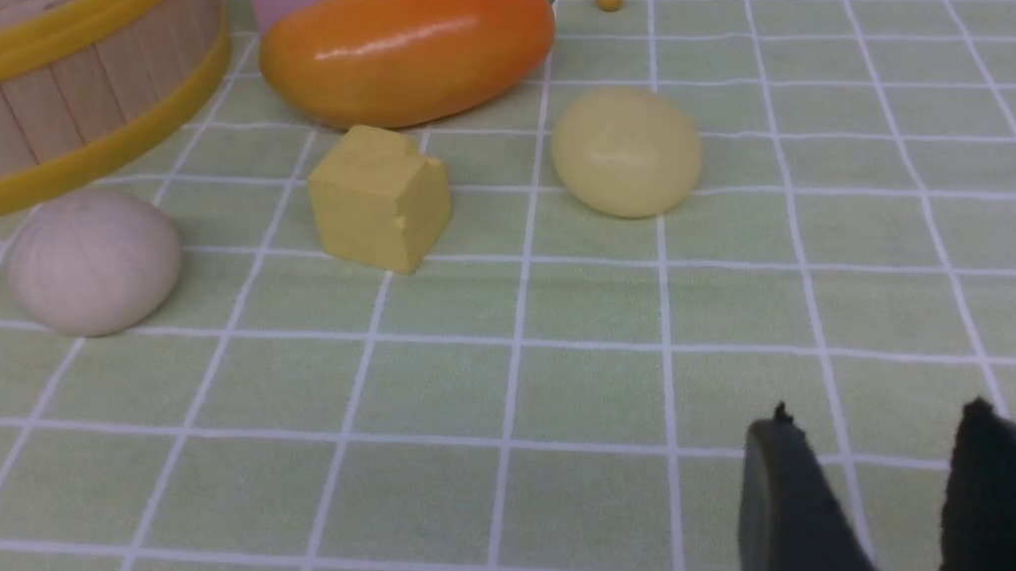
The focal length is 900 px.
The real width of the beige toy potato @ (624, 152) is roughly 5.4 centimetres.
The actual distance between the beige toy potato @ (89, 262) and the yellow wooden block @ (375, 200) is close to 9.0 centimetres.
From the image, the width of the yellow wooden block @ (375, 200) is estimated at 5.3 centimetres.
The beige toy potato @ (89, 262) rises 3.9 centimetres from the tabletop.
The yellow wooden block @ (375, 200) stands 3.6 centimetres high.
